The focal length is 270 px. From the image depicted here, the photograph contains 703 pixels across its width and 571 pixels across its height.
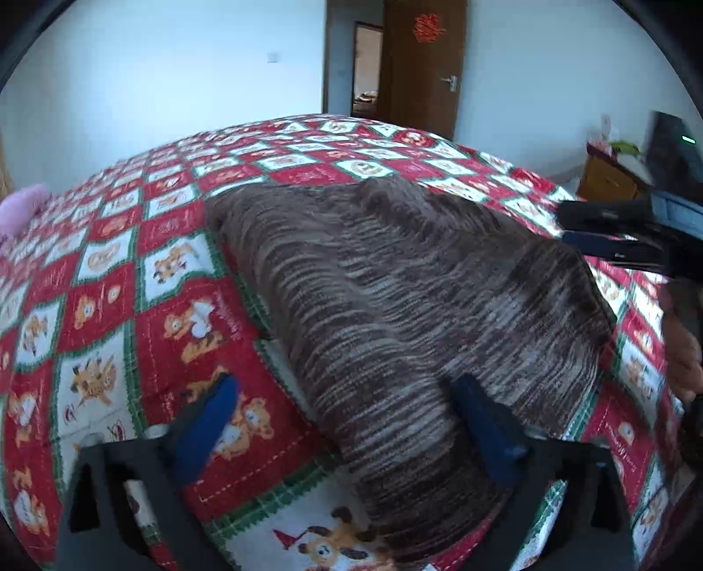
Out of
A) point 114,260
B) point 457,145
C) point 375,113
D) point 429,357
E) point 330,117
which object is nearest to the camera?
point 429,357

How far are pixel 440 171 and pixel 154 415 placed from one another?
0.505m

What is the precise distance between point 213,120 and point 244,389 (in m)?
2.048

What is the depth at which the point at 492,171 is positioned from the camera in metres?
0.463

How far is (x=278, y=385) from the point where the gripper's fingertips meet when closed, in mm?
37

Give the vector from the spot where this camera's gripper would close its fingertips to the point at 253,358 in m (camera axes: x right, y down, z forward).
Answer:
(-0.051, -0.001, 0.015)

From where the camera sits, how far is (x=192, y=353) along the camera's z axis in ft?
0.481

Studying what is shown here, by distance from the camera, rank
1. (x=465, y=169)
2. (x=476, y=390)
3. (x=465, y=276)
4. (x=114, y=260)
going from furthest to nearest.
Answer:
(x=465, y=169) → (x=114, y=260) → (x=465, y=276) → (x=476, y=390)

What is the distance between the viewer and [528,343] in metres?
0.125

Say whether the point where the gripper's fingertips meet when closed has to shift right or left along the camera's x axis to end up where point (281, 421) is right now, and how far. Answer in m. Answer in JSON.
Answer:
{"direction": "left", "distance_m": 0.030}

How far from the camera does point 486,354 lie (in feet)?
0.394

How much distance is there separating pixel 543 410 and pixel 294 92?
2347 millimetres

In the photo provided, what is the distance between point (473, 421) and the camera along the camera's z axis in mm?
81

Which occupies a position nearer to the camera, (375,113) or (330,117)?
(330,117)

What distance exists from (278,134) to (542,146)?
1.918 meters

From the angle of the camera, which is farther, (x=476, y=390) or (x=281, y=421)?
(x=281, y=421)

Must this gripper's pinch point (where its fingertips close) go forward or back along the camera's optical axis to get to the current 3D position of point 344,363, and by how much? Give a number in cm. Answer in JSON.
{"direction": "back", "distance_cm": 3.5}

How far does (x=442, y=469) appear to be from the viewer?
76 mm

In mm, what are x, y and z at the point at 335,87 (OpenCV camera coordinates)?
(-125, -3161, 3090)

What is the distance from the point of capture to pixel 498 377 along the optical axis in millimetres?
113

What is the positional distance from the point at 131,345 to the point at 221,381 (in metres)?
0.110

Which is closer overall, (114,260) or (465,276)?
(465,276)

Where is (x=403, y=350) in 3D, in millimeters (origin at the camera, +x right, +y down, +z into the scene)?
(25, 21, 106)

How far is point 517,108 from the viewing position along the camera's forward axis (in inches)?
51.79

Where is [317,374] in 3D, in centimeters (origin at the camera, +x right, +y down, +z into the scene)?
(-1.0, 2.8, 9.8)

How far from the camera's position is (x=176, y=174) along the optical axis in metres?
0.411

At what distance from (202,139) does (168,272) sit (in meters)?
0.791
